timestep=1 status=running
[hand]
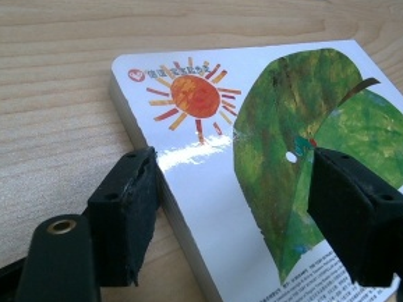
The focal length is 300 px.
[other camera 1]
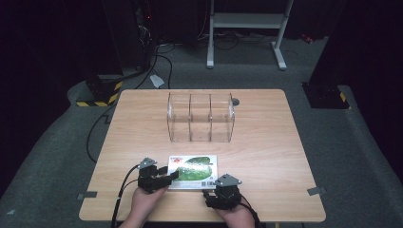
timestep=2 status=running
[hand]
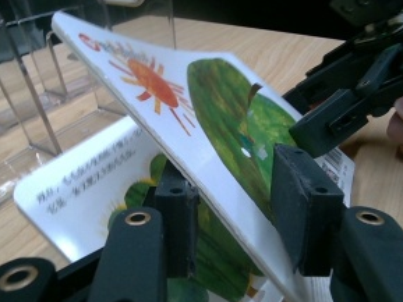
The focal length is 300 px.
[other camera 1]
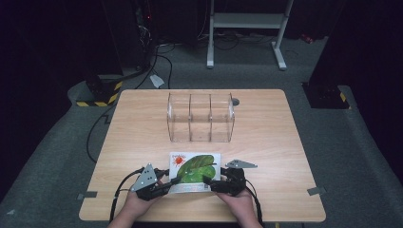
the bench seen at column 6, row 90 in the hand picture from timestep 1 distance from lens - 110 mm
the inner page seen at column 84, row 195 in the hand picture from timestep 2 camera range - 105 mm
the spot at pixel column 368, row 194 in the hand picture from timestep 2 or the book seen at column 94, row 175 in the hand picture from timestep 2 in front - the book seen at column 94, row 175 in the hand picture from timestep 2
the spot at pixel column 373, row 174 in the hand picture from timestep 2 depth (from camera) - 233 mm
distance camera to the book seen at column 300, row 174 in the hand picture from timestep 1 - 119 mm
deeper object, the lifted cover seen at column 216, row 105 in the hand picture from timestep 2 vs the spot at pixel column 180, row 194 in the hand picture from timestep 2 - the lifted cover seen at column 216, row 105 in the hand picture from timestep 2
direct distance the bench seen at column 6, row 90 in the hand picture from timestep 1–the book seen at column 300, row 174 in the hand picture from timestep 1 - 115 mm
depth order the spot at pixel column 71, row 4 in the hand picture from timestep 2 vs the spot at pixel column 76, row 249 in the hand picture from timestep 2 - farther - the spot at pixel column 71, row 4 in the hand picture from timestep 2
